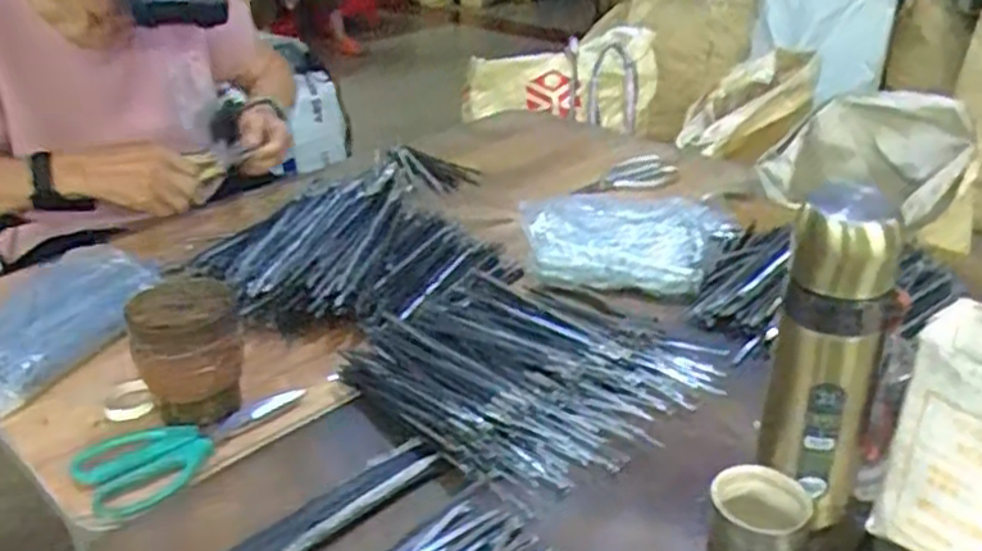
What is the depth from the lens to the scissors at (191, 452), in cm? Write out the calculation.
Opposite edges: (91, 498), (306, 390)
Real size across the line of sight ≈ 19.5 cm
Size in pixels = √((306 − 91)² + (498 − 390)²) = 241 px
Focal length ≈ 840 px
Distance from the camera = focal length × real size ÷ size in pixels = 840 × 19.5 ÷ 241 = 68.0 cm
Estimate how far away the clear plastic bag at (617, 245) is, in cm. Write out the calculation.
Opposite edges: (521, 225), (735, 234)
Real size across the line of sight ≈ 23.5 cm
Size in pixels = √((735 − 521)² + (234 − 225)²) = 214 px
Distance from the camera = focal length × real size ÷ size in pixels = 840 × 23.5 ÷ 214 = 92.2 cm
